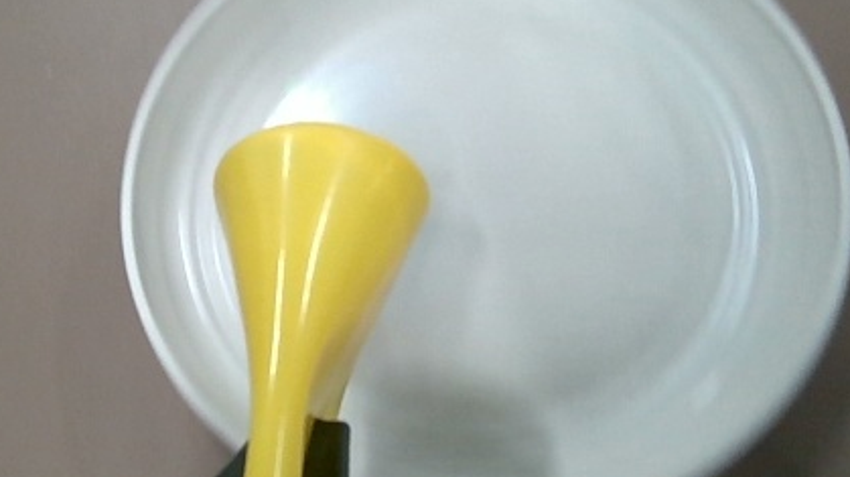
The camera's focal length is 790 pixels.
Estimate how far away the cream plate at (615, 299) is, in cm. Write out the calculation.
Real size ~ 20.0 cm
Edges: (162, 57), (822, 341)
Size in the image = sqrt((822 - 162)**2 + (341 - 57)**2) = 719 px
Depth = focal length * real size / size in the image = 790 * 20.0 / 719 = 22.0 cm
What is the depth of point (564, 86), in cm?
24.5
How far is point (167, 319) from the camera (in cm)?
21.7
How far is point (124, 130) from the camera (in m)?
0.278
